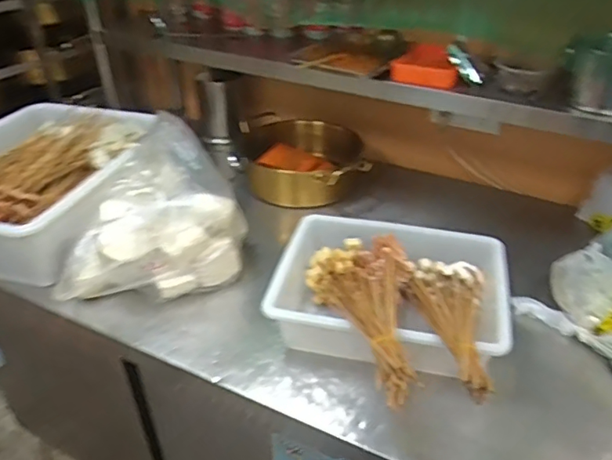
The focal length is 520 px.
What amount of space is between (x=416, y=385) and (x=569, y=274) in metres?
0.467

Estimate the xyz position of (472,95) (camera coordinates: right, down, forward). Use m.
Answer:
(0.325, -0.260, 1.013)

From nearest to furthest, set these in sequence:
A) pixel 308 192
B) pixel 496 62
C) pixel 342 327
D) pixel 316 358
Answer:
1. pixel 342 327
2. pixel 316 358
3. pixel 496 62
4. pixel 308 192

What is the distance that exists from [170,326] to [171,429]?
24.9 cm

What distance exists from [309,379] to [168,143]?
489mm

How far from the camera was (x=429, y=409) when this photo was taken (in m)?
0.727

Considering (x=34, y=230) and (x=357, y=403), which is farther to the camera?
(x=34, y=230)

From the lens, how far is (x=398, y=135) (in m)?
1.443

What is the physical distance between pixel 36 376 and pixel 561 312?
1.132 m

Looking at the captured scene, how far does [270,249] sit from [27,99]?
1.071 m

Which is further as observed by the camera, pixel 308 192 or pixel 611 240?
pixel 308 192

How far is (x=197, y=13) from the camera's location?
5.102 feet

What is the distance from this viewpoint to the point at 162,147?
95.9 centimetres

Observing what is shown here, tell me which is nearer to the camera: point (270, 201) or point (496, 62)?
point (496, 62)

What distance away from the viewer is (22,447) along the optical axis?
1590 millimetres

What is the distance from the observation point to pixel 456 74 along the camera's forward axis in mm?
1006

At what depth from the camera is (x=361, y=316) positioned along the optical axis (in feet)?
2.317

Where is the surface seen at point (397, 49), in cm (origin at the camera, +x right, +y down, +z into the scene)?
(20.6, -40.3, 117.4)

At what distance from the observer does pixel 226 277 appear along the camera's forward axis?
3.123 feet

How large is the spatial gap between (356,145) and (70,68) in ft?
2.977

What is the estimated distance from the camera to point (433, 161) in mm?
1437

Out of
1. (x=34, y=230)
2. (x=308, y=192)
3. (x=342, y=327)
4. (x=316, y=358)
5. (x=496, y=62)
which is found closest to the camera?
(x=342, y=327)

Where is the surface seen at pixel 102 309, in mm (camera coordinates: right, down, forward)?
(-366, 143, 946)
